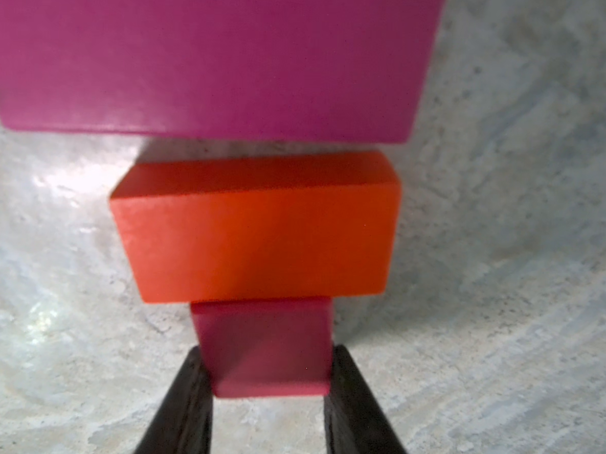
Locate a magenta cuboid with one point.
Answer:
(200, 14)

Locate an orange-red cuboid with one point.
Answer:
[258,236]

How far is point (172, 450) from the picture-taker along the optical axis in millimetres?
63

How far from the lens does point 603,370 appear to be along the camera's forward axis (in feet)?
0.414

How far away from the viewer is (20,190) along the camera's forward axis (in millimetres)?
67

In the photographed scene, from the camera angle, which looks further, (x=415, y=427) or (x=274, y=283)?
(x=415, y=427)

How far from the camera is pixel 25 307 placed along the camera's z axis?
84mm

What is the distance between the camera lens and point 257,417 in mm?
121

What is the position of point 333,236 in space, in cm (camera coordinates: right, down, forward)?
(0.5, 0.1, 6.8)

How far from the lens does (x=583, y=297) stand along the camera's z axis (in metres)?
0.105

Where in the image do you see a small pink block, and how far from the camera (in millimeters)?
(262, 337), 81 millimeters

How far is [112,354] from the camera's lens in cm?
9.8

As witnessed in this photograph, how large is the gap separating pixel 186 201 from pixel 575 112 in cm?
7.8

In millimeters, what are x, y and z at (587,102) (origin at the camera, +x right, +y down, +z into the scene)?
(55, -23, 73)

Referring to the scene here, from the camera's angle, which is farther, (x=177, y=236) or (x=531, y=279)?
(x=531, y=279)

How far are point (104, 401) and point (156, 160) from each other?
8.5 cm

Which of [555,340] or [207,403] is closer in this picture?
[207,403]

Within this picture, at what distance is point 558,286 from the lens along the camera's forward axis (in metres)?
0.102

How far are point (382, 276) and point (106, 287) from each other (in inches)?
2.63

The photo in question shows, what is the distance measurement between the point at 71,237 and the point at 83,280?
0.041 feet
